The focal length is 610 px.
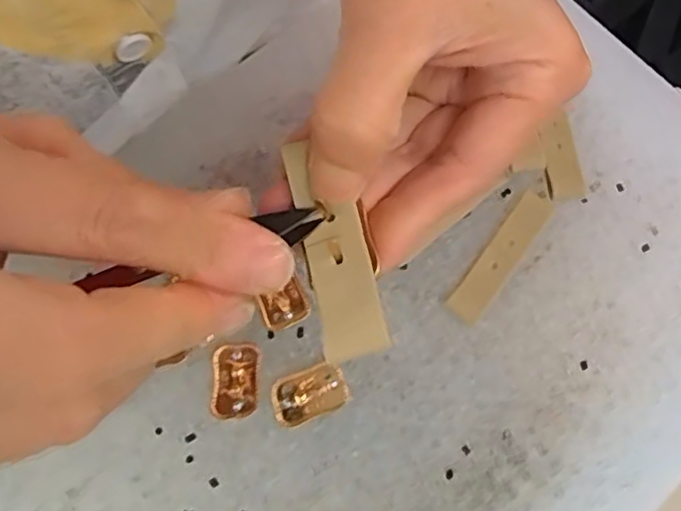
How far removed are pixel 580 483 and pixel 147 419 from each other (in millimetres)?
165

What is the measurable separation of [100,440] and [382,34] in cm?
19.7

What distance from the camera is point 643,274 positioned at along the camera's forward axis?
237 millimetres

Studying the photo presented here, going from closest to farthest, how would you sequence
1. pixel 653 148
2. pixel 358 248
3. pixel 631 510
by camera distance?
pixel 358 248 < pixel 631 510 < pixel 653 148

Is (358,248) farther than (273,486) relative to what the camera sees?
No

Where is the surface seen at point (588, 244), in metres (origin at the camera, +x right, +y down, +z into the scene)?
(0.105, -0.005, 0.243)

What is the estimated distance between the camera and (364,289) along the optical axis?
15.0cm

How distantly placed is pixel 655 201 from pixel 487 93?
0.131 m

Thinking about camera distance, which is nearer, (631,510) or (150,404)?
(631,510)

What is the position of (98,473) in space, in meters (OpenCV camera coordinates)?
(-0.085, 0.078, 0.261)

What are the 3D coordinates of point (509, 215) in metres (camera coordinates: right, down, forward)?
(0.072, -0.017, 0.248)

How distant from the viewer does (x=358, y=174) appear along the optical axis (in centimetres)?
15.3

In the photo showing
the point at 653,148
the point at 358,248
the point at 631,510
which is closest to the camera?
the point at 358,248

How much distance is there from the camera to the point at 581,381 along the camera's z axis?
0.234 m

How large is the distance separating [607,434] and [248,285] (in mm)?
158

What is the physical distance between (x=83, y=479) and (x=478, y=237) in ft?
0.568

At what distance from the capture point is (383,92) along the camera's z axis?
14.0cm

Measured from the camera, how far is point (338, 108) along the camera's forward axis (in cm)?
14.1

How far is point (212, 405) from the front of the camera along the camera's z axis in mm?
255

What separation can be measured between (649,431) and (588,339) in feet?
0.131

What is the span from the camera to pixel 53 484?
0.263 metres

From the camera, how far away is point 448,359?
0.245 m
